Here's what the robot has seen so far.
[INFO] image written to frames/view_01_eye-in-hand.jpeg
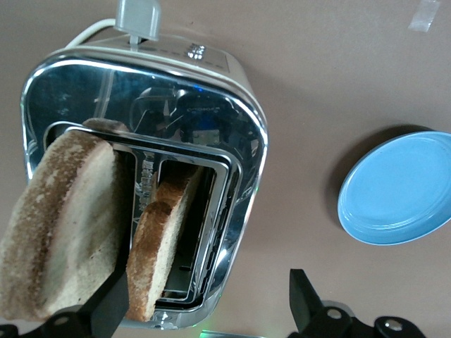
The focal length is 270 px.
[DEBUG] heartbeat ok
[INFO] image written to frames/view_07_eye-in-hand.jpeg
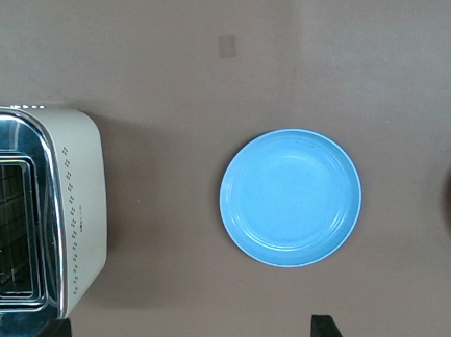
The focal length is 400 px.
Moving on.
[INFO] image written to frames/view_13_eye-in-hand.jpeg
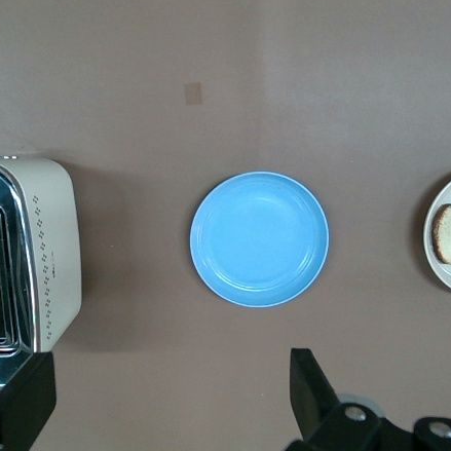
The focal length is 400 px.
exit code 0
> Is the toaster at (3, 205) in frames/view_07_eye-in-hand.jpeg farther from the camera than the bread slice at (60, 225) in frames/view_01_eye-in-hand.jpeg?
yes
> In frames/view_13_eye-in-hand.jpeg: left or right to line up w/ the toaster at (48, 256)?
left
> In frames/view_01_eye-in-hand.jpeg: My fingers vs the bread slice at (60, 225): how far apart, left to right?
6.4cm left
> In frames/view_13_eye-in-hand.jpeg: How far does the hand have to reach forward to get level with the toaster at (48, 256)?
28.6cm
